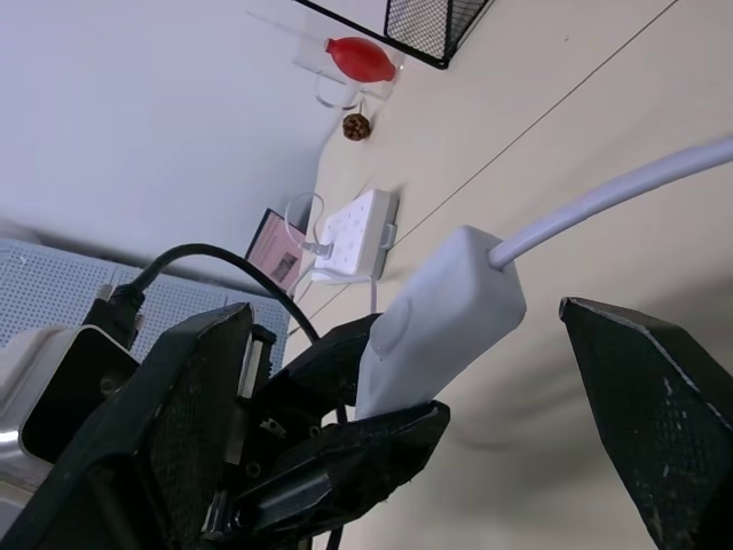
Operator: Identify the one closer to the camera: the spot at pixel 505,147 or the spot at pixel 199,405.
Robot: spot at pixel 199,405
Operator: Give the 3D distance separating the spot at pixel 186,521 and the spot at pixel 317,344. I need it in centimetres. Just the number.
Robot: 8.6
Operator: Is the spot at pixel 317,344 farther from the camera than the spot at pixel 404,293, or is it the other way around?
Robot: spot at pixel 317,344
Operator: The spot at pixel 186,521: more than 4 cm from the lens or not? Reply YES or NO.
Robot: YES.
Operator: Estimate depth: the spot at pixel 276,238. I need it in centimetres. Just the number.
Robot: 91.6
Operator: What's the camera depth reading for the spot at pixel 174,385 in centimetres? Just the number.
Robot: 6.4
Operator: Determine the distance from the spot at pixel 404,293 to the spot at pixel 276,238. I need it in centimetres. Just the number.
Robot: 83.2
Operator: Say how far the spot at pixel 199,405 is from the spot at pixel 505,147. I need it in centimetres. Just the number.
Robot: 27.1
